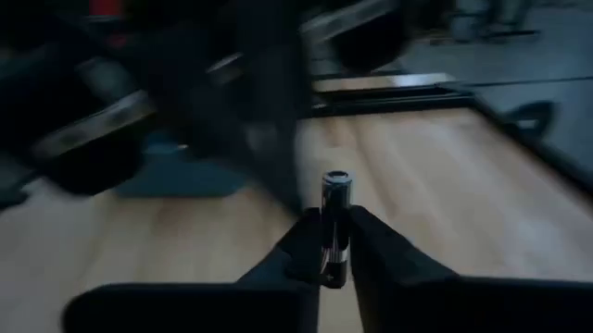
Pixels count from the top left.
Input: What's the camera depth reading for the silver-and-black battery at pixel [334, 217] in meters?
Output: 0.103 m
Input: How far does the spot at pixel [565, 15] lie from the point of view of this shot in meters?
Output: 4.406 m
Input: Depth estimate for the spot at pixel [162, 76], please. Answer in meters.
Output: 0.107 m
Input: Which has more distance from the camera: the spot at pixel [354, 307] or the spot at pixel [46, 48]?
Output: The spot at pixel [354, 307]
